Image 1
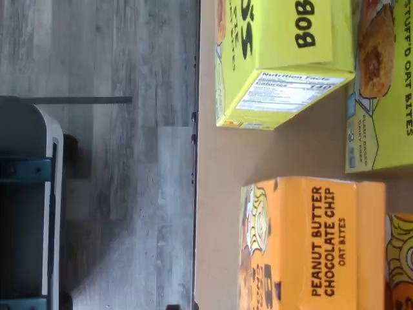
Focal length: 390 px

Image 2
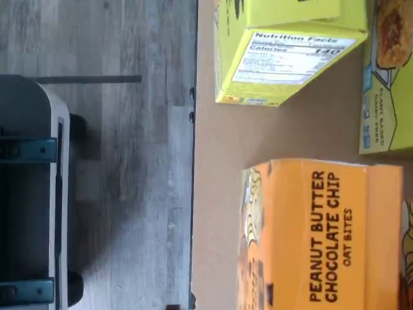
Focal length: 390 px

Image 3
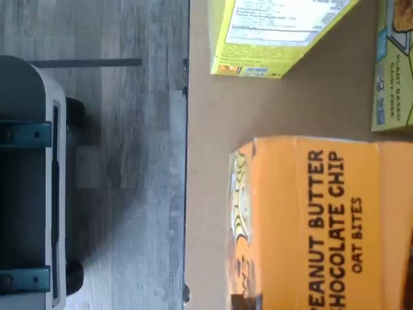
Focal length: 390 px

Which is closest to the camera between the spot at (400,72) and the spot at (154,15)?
spot at (400,72)
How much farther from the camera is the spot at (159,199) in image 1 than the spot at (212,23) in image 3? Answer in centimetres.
80.5
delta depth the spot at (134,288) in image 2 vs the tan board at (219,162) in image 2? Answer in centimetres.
70.4
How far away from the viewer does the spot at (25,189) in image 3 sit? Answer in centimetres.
66.1
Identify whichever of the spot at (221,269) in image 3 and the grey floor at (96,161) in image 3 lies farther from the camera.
grey floor at (96,161) in image 3
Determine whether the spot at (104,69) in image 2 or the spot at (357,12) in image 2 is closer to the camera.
spot at (357,12) in image 2
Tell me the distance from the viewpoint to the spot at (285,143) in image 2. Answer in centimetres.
29.7
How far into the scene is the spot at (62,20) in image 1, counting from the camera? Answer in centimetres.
108.2
